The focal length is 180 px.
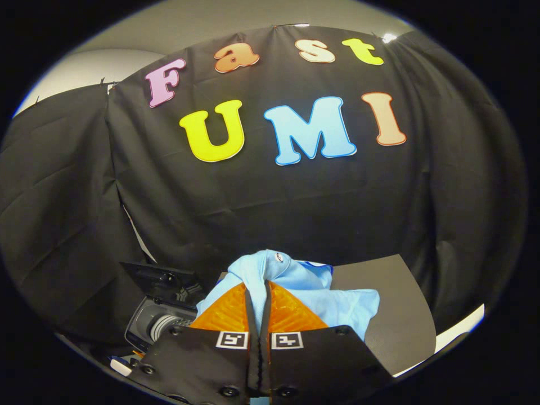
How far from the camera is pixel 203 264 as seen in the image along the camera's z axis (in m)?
0.988

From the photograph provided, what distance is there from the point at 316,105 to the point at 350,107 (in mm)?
154

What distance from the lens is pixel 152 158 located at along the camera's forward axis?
0.804 m

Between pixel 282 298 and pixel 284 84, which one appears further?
pixel 284 84

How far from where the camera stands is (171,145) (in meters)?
0.803

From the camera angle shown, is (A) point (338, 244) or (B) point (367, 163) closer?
(B) point (367, 163)

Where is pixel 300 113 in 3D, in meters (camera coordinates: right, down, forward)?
(0.133, -0.442, 0.708)

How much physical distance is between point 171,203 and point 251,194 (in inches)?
17.19

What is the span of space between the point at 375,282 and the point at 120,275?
3.814 ft

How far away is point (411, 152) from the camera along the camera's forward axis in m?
0.671

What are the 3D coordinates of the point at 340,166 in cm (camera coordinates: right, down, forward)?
(30.8, -18.2, 75.8)

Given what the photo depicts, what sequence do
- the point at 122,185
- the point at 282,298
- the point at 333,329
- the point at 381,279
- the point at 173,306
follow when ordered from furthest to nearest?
the point at 122,185
the point at 173,306
the point at 381,279
the point at 282,298
the point at 333,329

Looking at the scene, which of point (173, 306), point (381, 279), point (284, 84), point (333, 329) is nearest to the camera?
point (333, 329)

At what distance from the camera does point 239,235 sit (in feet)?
3.067

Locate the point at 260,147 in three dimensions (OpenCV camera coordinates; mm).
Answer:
(-40, -282, 792)

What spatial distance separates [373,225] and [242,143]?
0.789 m

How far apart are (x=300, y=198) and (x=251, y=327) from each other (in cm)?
78.1

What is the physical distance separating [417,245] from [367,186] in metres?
0.585

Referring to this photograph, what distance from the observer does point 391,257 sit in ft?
1.007

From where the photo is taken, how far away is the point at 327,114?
685 mm

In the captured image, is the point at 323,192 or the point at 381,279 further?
the point at 323,192

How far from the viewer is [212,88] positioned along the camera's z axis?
700mm

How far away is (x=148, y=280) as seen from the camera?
1.438ft
